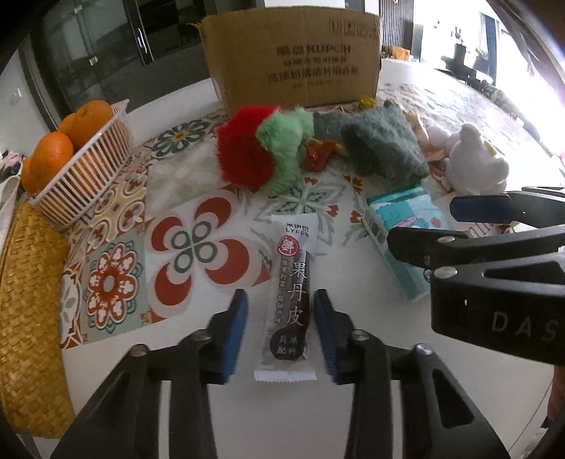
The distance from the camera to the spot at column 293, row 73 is twenty-one centimetres.
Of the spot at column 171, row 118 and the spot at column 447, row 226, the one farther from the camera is the spot at column 171, row 118.
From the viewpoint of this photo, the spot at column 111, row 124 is nineteen centimetres away.
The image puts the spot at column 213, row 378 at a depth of six centimetres.
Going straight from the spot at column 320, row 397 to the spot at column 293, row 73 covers thirty-one centimetres.
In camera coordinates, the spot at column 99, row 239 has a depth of eighteen centimetres.
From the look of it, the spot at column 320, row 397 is ten centimetres from the camera.
